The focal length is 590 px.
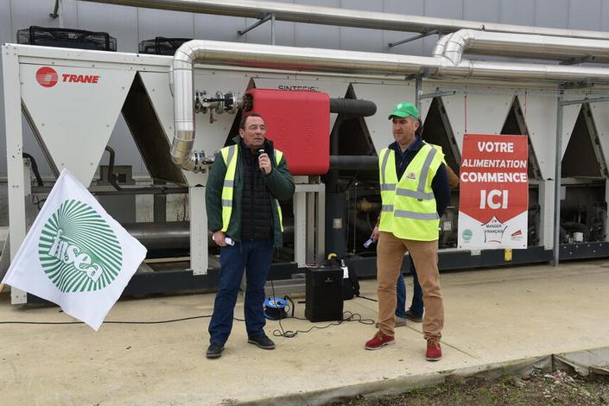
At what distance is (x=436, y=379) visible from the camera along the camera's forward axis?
3.85m

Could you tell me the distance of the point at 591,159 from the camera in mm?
8325

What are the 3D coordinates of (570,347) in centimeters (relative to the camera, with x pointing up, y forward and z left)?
(-108, 440, -199)

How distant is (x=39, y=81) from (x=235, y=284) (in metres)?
2.86

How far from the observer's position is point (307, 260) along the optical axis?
6.56 meters

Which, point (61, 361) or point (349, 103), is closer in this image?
point (61, 361)

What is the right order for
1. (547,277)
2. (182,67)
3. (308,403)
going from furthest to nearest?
1. (547,277)
2. (182,67)
3. (308,403)

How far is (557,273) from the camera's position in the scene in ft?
24.5

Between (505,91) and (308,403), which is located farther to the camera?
(505,91)

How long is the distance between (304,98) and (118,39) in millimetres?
4074

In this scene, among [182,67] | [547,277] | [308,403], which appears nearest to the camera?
[308,403]

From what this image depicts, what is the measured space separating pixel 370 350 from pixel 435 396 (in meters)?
0.72

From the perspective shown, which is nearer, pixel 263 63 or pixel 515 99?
pixel 263 63

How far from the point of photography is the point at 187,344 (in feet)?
14.7

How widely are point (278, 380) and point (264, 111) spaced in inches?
114

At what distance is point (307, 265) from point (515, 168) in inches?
115

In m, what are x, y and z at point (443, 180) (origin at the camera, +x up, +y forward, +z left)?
(0.16, 4.18, -0.99)

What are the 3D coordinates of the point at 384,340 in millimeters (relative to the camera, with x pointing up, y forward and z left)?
(-1033, 4425, -603)

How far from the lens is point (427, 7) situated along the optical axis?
10.3 metres

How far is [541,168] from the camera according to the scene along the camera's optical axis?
25.5ft

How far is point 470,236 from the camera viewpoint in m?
6.96

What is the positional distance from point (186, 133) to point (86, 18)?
406 cm

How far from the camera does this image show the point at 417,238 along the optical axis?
4.09 metres
